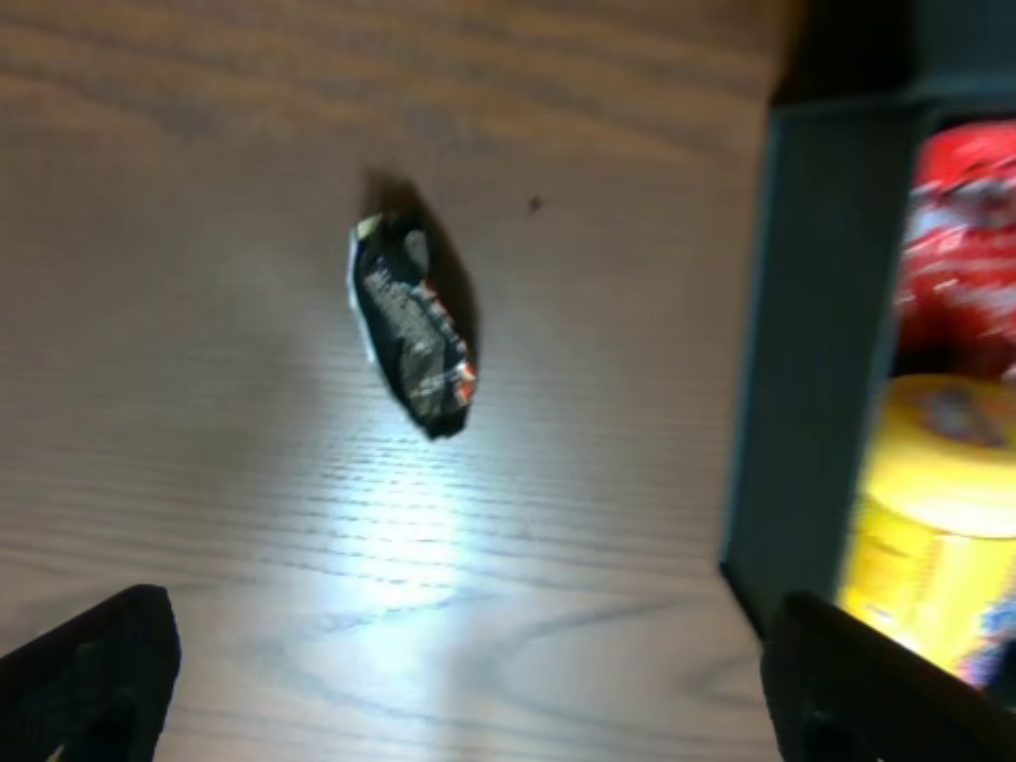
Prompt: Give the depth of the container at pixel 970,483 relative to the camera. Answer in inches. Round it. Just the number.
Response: 7

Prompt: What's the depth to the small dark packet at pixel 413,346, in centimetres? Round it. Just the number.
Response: 23

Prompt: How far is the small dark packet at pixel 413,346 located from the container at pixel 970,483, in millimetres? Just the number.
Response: 162

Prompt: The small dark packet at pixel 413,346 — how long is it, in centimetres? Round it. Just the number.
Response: 8

